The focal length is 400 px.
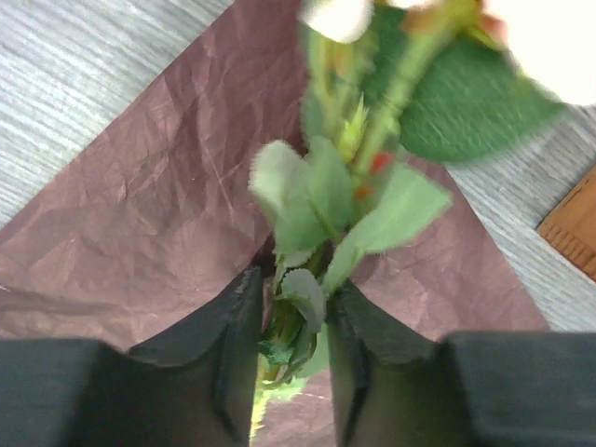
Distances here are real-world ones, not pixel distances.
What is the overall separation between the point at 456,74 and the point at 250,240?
8.2cm

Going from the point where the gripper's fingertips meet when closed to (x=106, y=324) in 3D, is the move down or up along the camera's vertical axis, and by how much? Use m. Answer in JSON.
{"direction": "down", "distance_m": 0.020}

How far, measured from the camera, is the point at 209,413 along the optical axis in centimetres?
6.0

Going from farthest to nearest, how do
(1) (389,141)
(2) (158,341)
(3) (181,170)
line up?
1. (3) (181,170)
2. (1) (389,141)
3. (2) (158,341)

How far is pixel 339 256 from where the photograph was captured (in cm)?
11.4

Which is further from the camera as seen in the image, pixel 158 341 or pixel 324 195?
pixel 324 195

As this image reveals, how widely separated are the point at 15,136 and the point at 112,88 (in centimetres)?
3.5

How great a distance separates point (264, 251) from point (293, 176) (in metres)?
0.04

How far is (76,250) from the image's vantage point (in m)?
0.14

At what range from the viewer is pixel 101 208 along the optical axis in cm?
13.3

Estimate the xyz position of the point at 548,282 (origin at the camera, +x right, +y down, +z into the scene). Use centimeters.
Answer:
(9.8, 2.3, 15.7)

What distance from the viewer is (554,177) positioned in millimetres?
136

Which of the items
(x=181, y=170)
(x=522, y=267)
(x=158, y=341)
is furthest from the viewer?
(x=522, y=267)

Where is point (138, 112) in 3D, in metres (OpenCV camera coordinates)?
(-0.048, -0.033, 0.120)

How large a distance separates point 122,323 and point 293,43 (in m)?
0.12

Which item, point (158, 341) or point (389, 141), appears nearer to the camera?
point (158, 341)

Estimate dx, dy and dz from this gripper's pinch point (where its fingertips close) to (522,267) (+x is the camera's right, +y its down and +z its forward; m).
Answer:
(0.088, -0.002, 0.004)

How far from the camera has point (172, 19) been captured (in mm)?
110

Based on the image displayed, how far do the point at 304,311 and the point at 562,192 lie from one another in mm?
98

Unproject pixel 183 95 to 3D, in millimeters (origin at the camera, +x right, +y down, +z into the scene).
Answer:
(-33, -37, 118)

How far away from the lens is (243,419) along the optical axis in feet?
0.31

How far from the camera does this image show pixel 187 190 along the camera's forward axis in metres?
0.13

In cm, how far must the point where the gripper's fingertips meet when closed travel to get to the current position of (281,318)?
2.3

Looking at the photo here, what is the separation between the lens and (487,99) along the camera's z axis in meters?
0.09

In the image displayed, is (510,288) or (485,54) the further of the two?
(510,288)

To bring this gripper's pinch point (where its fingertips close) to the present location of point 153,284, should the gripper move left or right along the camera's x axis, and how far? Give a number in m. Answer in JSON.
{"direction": "left", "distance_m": 0.051}
